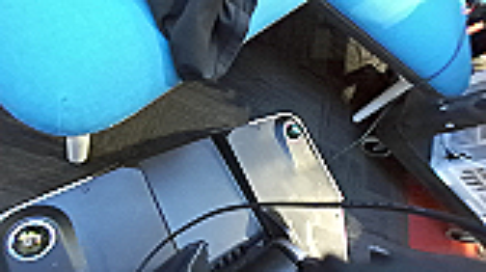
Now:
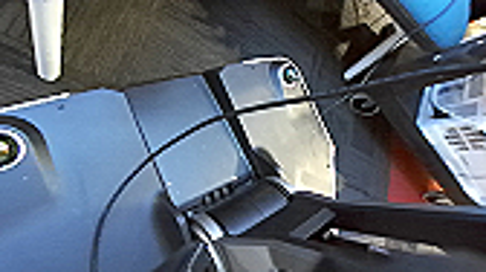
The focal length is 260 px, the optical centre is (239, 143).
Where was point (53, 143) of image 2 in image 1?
[79, 225]
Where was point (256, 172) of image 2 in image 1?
[267, 232]
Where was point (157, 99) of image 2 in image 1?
[171, 169]
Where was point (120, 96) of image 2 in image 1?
[137, 174]
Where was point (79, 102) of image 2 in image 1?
[102, 184]
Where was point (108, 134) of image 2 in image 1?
[128, 213]
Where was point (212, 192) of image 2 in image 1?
[225, 255]
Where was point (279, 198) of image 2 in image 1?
[288, 264]
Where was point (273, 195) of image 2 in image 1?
[282, 262]
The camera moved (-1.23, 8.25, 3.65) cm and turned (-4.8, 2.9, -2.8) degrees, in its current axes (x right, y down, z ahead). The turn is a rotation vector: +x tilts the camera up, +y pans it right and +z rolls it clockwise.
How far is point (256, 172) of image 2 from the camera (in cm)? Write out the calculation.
Same point in image 1: (267, 232)
Lens distortion: small
Corrected for the turn = (267, 232) rotated by (4.8, -2.9, 2.8) degrees = (249, 209)
Parallax in y = 209 - 172 = 37 px
Pixels from centre = 209 - 143 = 66 px
Depth = (focal length * move down - pixels from centre * move ahead) / parallax = (260 * 8.25 - 66 * 3.65) / 37 = (2145 - 240.9) / 37 = 1904.1 / 37 = 51.5 cm
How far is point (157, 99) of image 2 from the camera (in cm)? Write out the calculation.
Same point in image 1: (171, 169)
Lens distortion: small
Corrected for the turn = (171, 169) rotated by (4.8, -2.9, 2.8) degrees = (156, 144)
Parallax in y = 144 - 99 = 45 px
Pixels from centre = 144 - 143 = 1 px
Depth = (focal length * move down - pixels from centre * move ahead) / parallax = (260 * 8.25 - 1 * 3.65) / 45 = (2145 - 3.65) / 45 = 2141.35 / 45 = 47.6 cm
